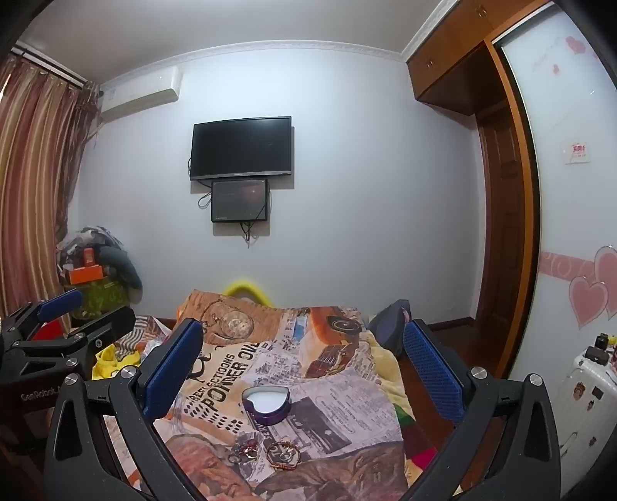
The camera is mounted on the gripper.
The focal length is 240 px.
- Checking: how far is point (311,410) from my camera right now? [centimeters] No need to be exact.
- 40 cm
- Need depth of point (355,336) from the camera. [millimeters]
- 812 mm
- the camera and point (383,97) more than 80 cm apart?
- yes
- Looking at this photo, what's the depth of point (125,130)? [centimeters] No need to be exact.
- 144 cm
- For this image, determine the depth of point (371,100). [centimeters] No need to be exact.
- 153 cm
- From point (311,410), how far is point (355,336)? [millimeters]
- 447 mm
